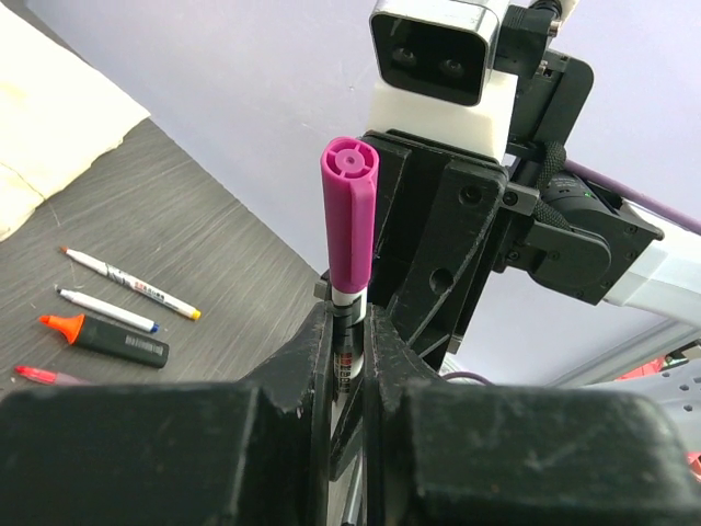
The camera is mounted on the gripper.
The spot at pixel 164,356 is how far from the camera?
about 15 inches
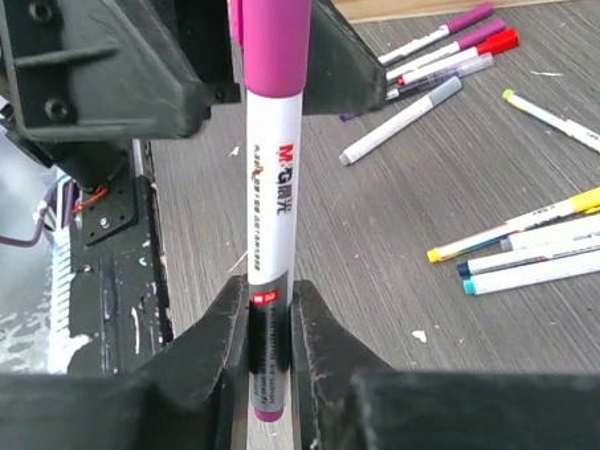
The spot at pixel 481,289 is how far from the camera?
about 14 inches
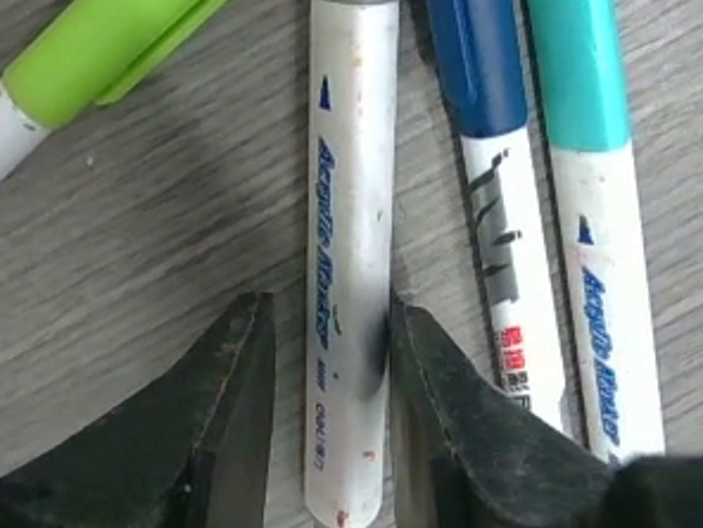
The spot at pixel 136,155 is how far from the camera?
about 5 inches
